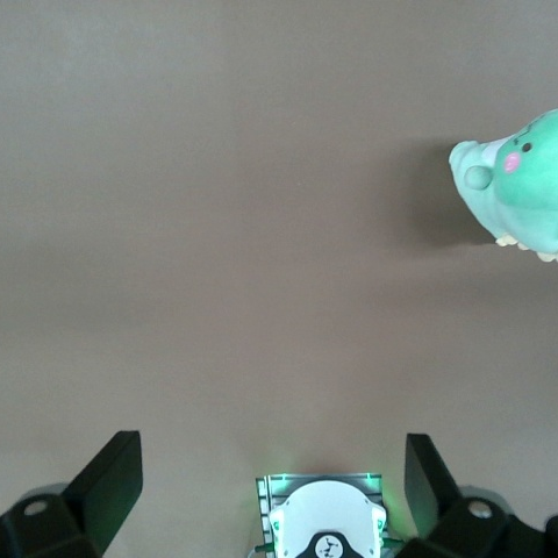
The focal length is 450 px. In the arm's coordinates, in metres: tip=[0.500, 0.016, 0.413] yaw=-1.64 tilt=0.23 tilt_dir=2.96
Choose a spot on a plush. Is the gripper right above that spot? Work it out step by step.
Plush: at (545, 186)
Going straight down, the gripper lands at: (303, 215)
Error right in the image ~ 0.203 m
Error up in the image ~ 0.058 m
Image right, in the arm's axes = (cos(yaw), sin(yaw)) = (cos(-1.64), sin(-1.64)) = (-0.069, -0.998)
Image up, in the arm's axes = (-sin(yaw), cos(yaw)) = (0.998, -0.069)
Move = error right * image right + error up * image up = 0.203 * (-0.069, -0.998) + 0.058 * (0.998, -0.069) = (0.044, -0.207) m
New position = tip + move = (0.500, 0.016) + (0.044, -0.207) = (0.544, -0.191) m
Distance to move = sqrt(0.044**2 + (-0.207)**2) = 0.212 m
Lined up (within 0.02 m)? 0.212 >= 0.02, so no
